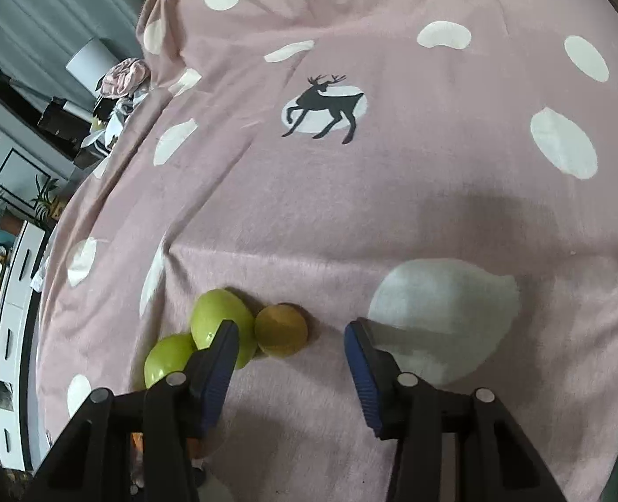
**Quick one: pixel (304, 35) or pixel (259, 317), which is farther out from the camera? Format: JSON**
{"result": "pixel (304, 35)"}

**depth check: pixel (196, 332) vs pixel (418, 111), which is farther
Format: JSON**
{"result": "pixel (418, 111)"}

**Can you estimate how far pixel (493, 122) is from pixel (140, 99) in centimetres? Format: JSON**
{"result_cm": 58}

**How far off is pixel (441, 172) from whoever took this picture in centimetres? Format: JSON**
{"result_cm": 14}

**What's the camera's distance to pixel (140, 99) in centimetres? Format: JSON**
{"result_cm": 40}

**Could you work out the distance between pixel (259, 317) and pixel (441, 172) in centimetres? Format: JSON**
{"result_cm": 13}

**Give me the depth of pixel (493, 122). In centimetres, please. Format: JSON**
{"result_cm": 14}

